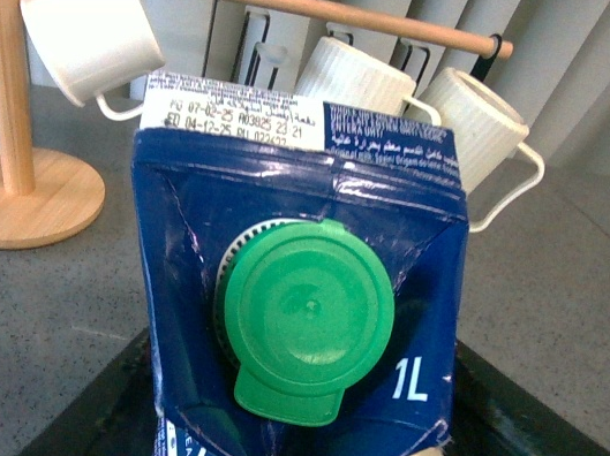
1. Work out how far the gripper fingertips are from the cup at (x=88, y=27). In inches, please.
9.5
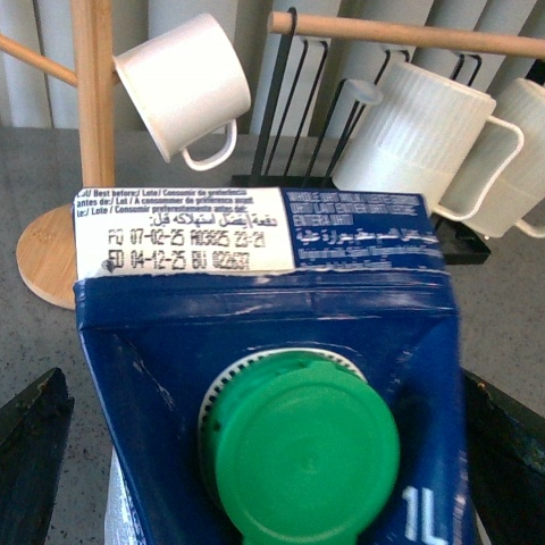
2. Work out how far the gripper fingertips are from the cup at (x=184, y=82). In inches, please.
8.2
